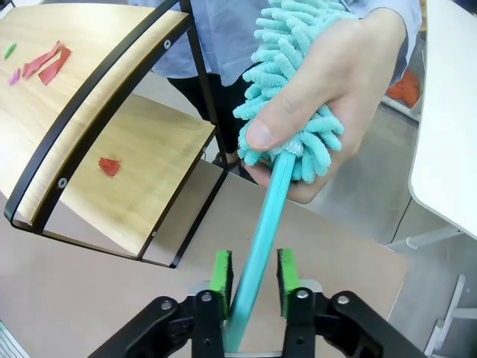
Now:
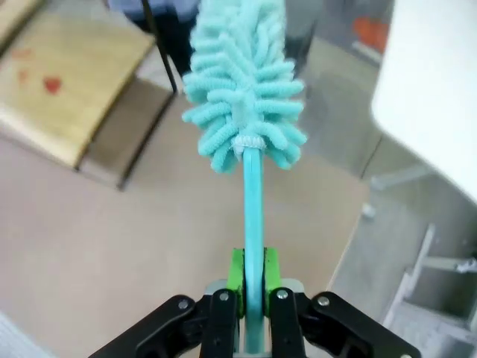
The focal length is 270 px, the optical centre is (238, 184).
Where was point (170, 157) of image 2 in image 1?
[222, 237]
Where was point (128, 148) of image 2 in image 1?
[180, 225]
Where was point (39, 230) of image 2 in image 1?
[86, 295]
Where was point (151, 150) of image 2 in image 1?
[204, 229]
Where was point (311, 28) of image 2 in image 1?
hidden
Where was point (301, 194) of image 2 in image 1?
[347, 272]
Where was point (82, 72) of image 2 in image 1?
[140, 157]
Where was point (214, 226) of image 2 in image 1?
[264, 304]
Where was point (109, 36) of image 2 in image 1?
[167, 120]
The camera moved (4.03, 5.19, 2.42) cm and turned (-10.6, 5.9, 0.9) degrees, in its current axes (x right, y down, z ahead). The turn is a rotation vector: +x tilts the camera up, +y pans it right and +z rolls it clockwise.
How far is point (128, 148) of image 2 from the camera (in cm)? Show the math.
Same point in image 1: (180, 225)
Lens distortion: too large to triangulate
Estimated depth ≈ 44.4 cm
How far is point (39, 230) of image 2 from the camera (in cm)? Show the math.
Same point in image 1: (86, 295)
Lens distortion: too large to triangulate
Estimated depth ≈ 41.3 cm
